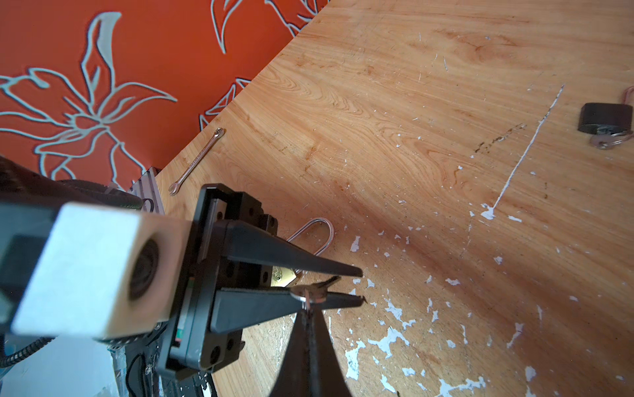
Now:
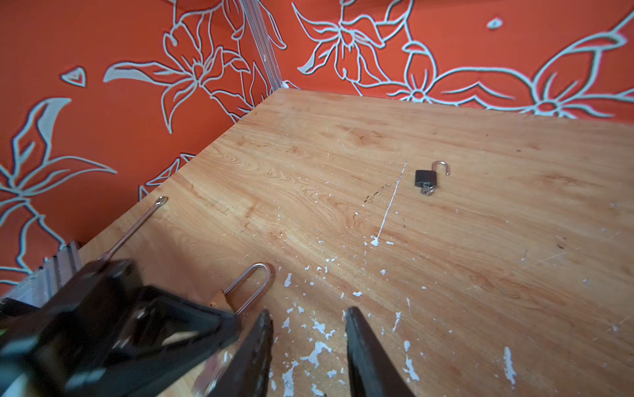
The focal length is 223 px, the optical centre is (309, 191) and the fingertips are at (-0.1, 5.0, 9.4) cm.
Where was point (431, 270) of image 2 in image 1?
[593, 275]
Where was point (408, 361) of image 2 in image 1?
[530, 396]
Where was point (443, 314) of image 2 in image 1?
[609, 349]
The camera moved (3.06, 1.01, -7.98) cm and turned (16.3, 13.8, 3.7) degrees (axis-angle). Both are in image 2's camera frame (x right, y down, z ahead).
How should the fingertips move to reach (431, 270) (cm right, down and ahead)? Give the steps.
Match in image 1: (593, 275)
Lens distortion: small
Without the rotation = (593, 275) rotated by (-16.3, -13.8, -3.7) degrees = (513, 310)
Shift in x = 513 − 431 = 82 px
Pixels from centre = 513 − 309 = 204 px
Depth = (focal length × move right − pixels from centre × move ahead) / shift = (223 × 3.06 − 204 × (-7.98)) / 82 = (682.38 − (-1627.92)) / 82 = 2310.3 / 82 = 28.2 cm
Right of the camera ≈ 15.6 cm
Down from the camera ≈ 9.4 cm
Offset = (right, down, depth) − fingertips = (15.6, 9.4, 28.2) − (-0.1, 5.0, 9.4) = (15.7, 4.4, 18.8) cm
Would the fingertips close on that exact spot? no
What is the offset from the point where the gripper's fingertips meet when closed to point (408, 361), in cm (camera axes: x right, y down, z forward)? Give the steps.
Match in image 1: (530, 396)
Lens distortion: small
Without the rotation = (530, 396) rotated by (-16.3, -13.8, -3.7) degrees = (508, 465)
Shift in y = 465 − 361 = 104 px
Pixels from centre = 465 − 191 = 274 px
Depth = (focal length × move down − pixels from centre × move ahead) / shift = (223 × 1.01 − 274 × (-7.98)) / 104 = (225.23 − (-2186.52)) / 104 = 2411.75 / 104 = 23.2 cm
Right of the camera ≈ 10.5 cm
Down from the camera ≈ 16.6 cm
Offset = (right, down, depth) − fingertips = (10.5, 16.6, 23.2) − (-0.1, 5.0, 9.4) = (10.6, 11.6, 13.8) cm
Would the fingertips close on that exact spot? no
